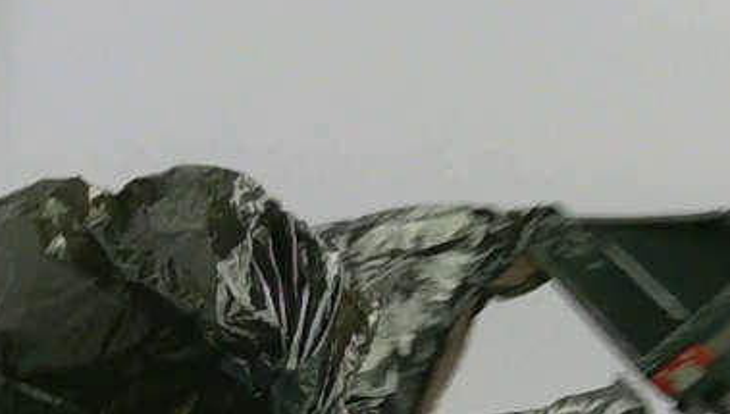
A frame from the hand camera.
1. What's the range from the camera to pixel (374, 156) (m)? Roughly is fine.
~0.71 m.
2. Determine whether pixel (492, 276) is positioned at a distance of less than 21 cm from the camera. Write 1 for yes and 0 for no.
0
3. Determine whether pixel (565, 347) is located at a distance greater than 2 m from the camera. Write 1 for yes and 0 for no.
0
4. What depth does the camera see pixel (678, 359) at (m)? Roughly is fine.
~0.28 m.
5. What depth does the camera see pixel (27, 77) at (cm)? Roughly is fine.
~72 cm.
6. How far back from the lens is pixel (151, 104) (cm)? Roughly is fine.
~71 cm.
